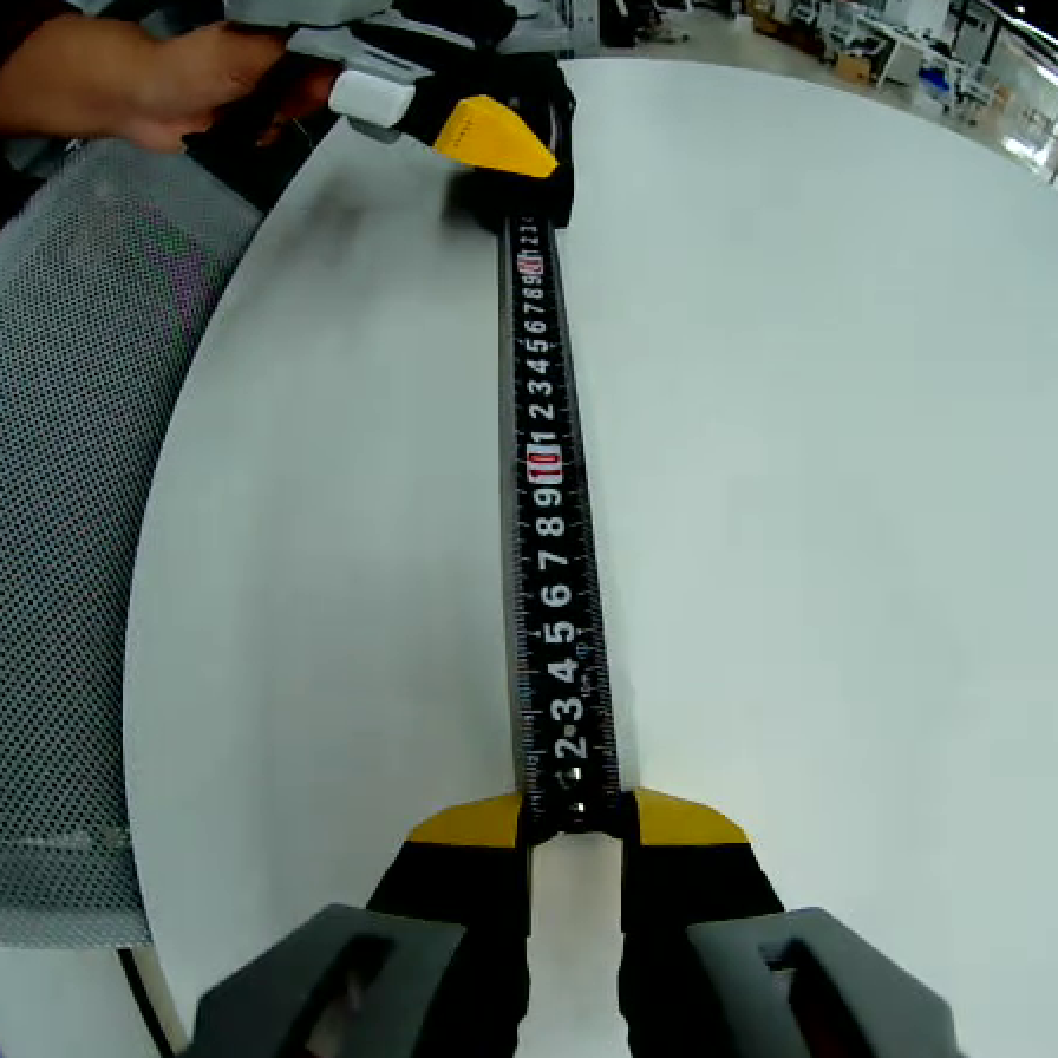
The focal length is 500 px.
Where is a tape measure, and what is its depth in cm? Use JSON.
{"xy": [560, 676], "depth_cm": 11.7}
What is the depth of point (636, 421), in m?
0.16
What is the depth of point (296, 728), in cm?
13.1
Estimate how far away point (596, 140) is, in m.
0.22
